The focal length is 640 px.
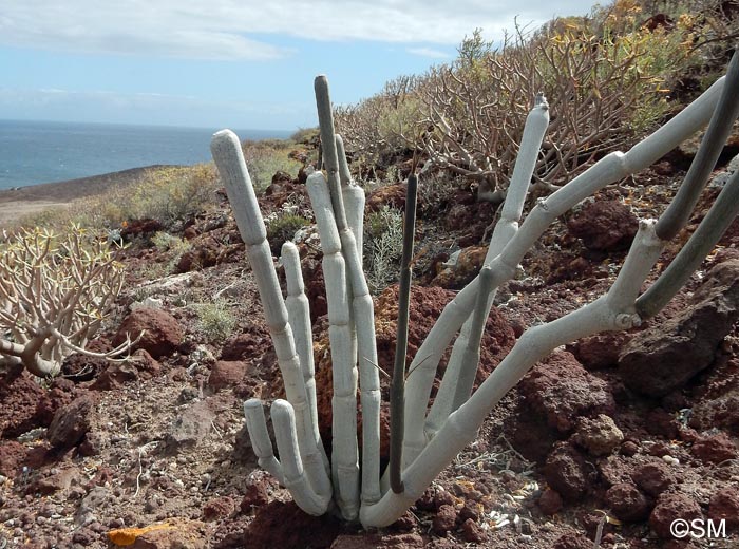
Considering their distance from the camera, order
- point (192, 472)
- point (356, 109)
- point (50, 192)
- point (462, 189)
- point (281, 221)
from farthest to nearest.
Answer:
point (50, 192) → point (356, 109) → point (281, 221) → point (462, 189) → point (192, 472)

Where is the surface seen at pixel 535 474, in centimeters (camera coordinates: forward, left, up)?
(245, -63, -76)

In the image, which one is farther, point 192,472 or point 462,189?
point 462,189

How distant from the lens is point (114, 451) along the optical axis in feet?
10.5

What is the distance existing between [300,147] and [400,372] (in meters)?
15.5

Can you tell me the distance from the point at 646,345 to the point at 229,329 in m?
2.77

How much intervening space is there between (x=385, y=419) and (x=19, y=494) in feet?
5.97

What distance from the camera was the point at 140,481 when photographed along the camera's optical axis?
289 centimetres

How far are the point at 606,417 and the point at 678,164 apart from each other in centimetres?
306

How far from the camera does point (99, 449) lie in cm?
321

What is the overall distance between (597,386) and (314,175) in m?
1.42

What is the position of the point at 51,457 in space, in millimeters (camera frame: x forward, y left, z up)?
(3221, 1591, -916)

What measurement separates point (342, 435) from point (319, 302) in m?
1.80

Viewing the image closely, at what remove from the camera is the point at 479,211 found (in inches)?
202

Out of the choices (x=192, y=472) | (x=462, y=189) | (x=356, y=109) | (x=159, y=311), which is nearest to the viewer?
(x=192, y=472)

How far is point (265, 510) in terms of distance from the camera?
7.89 ft

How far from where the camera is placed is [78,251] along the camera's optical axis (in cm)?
452

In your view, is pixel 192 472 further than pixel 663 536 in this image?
Yes

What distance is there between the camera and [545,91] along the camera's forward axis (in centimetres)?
533

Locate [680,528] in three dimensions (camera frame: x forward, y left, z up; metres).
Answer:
(1.99, -0.96, -0.78)

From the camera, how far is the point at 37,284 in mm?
4141

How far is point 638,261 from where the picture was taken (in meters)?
1.39

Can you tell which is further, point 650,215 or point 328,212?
point 650,215
